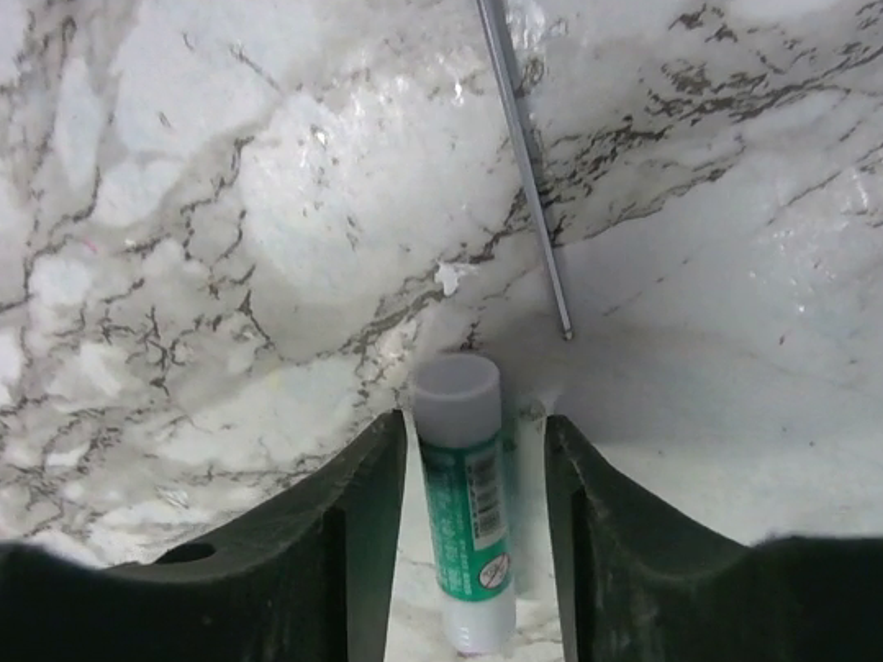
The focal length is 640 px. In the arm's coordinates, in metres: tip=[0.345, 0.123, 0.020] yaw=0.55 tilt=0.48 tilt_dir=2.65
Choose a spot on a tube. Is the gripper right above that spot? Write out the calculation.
Tube: pixel (456, 390)
Going straight down, the gripper lands at: (474, 431)
Gap right in the image ~ -0.001 m
Gap up in the image ~ 0.014 m
Image right, in the arm's axes = (cos(yaw), sin(yaw)) = (cos(0.55), sin(0.55)) = (0.853, 0.523)
Image up, in the arm's axes = (-sin(yaw), cos(yaw)) = (-0.523, 0.853)
Move = gap right * image right + gap up * image up = -0.001 * (0.853, 0.523) + 0.014 * (-0.523, 0.853) = (-0.008, 0.011) m
Goal = tip + move = (0.345, 0.123) + (-0.008, 0.011) = (0.337, 0.134) m
Distance to move = sqrt((-0.008)**2 + 0.011**2) = 0.014 m
Lined up (within 0.02 m)? 0.014 < 0.02, so yes
